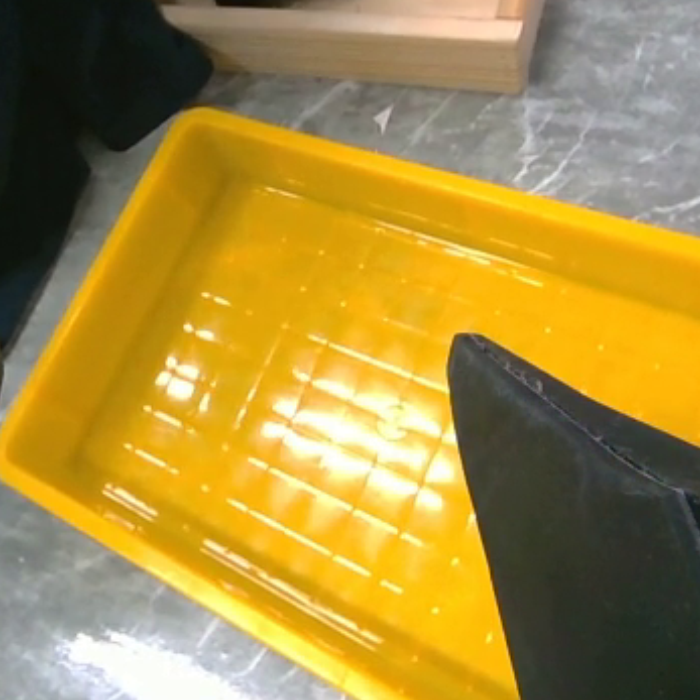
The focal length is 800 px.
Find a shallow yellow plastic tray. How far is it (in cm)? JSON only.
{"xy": [235, 416], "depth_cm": 46.2}
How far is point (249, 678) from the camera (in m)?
0.403
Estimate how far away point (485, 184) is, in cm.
40.5
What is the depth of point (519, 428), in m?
0.112
